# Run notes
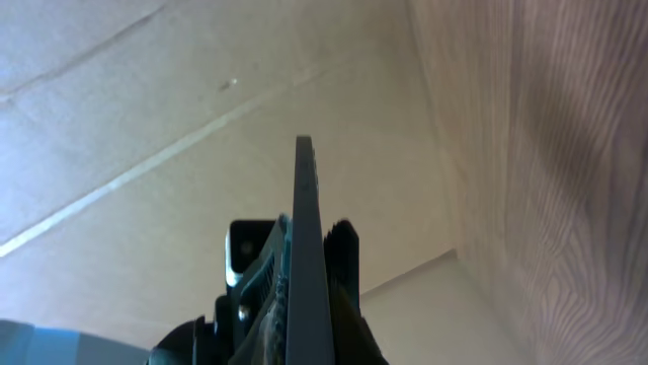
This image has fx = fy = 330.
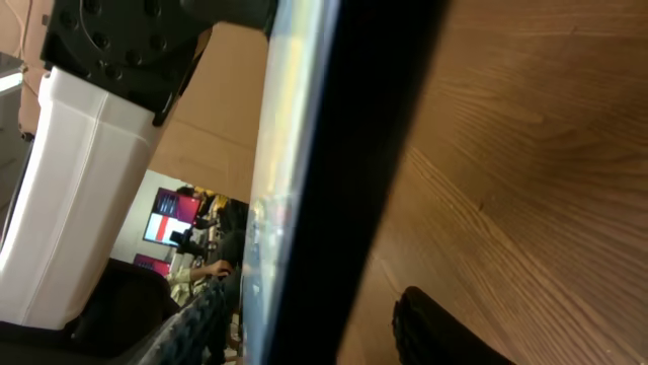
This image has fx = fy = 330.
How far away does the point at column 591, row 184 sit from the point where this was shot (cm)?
Around 29.1 cm.
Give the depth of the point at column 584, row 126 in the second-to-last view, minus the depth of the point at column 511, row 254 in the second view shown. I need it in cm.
-10.5 cm.
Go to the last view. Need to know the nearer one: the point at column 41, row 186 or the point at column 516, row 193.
The point at column 41, row 186.
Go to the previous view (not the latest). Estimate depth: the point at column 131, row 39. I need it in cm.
Around 31.7 cm.
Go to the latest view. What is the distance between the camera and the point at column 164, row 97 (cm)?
Around 17.5 cm.
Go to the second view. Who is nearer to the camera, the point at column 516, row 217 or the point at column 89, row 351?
The point at column 89, row 351.
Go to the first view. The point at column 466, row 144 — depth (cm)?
Around 43.7 cm.
